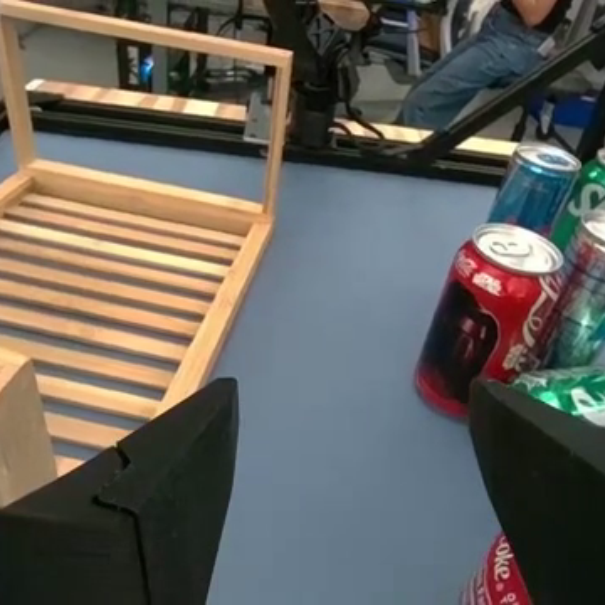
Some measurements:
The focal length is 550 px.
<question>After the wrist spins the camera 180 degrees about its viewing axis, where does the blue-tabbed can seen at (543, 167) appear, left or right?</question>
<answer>left</answer>
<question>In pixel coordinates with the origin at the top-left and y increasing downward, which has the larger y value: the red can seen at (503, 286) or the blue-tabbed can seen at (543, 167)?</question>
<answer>the red can</answer>
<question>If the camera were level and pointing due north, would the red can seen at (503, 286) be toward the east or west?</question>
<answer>east</answer>
